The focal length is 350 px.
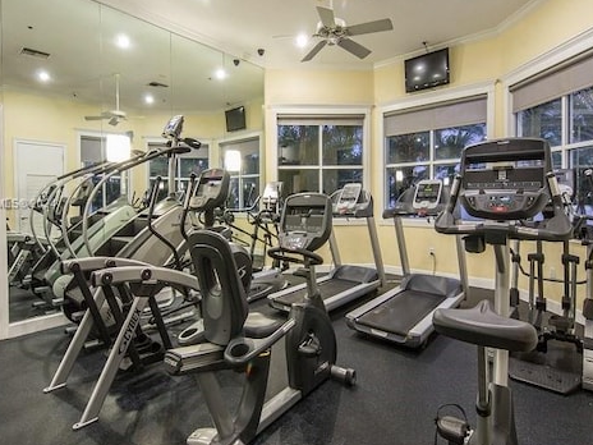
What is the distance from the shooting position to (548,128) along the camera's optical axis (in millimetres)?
4232

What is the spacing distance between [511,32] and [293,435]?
17.9 feet

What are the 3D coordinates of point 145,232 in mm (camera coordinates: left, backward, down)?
(1588, -3615, 92)

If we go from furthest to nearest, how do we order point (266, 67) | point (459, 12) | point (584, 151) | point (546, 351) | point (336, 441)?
point (266, 67) → point (459, 12) → point (584, 151) → point (546, 351) → point (336, 441)

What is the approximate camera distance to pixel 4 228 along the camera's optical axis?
349 centimetres

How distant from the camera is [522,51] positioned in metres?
4.45

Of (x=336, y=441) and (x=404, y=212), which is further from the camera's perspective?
(x=404, y=212)

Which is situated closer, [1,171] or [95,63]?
[1,171]

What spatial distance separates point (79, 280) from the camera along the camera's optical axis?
239cm

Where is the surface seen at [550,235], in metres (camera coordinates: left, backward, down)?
(-1.16, -1.60, 0.06)

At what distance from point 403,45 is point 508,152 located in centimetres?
426

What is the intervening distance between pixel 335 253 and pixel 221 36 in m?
3.75

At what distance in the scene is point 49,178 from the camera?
158 inches

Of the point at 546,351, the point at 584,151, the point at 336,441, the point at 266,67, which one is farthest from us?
the point at 266,67

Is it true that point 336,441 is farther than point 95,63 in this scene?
No

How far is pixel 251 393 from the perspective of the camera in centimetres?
196

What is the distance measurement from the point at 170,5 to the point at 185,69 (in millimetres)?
1281

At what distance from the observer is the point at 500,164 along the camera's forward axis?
1950mm

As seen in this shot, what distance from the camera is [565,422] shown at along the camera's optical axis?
223 cm

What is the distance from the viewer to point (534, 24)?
4.22 meters

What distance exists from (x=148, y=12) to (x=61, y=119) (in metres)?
1.77

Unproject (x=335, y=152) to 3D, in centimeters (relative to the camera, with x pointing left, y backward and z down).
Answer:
(-72, -637, -131)

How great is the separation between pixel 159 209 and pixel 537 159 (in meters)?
3.48
